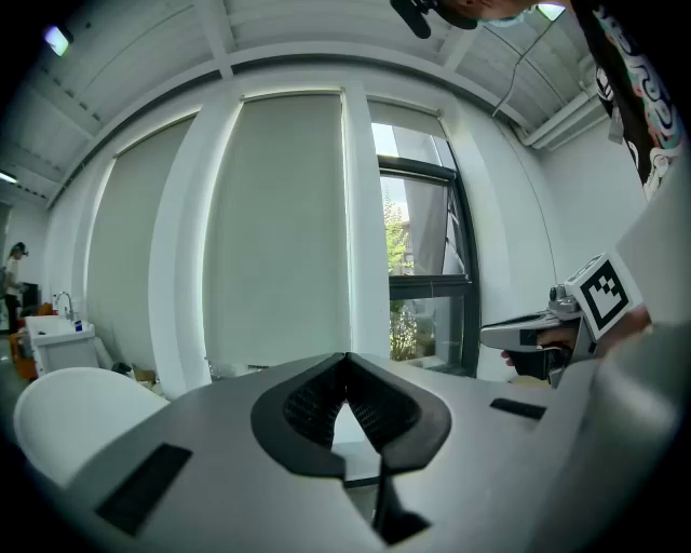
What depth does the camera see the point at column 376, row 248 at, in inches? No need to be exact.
That's 25 inches.

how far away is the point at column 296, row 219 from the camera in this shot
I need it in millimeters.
Approximately 800 millimeters.

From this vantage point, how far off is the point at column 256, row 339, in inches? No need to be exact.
Looks like 29 inches.

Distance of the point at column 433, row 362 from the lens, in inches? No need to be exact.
43 inches, roughly.

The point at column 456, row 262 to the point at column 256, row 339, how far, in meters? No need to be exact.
They're about 1.40 meters apart.

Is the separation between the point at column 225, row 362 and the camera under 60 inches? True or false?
True

